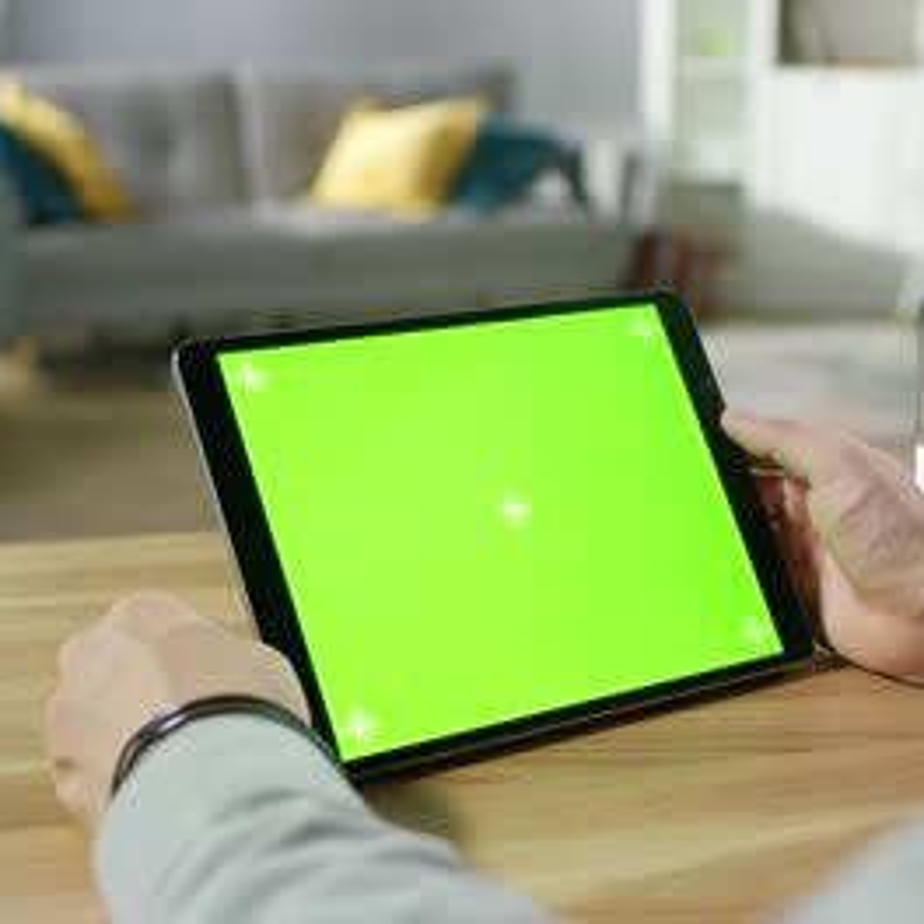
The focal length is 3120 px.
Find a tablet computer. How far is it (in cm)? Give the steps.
Location: (491, 519)
Endpoints: (211, 470), (785, 575)
Size in the image = √((785 − 211)² + (575 − 470)²) = 584 px
Actual size ≈ 26.4 cm
Depth = focal length × actual size / size in the image = 3120 × 26.4 / 584 = 141.0 cm
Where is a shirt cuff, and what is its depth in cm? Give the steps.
Location: (204, 792)
Endpoints: (96, 852), (306, 740)
Size in the image = √((306 − 96)² + (852 − 740)²) = 238 px
Actual size ≈ 8.9 cm
Depth = focal length × actual size / size in the image = 3120 × 8.9 / 238 = 116.7 cm
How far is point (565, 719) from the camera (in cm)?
138.7
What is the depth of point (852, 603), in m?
1.482
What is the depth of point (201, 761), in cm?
117.3
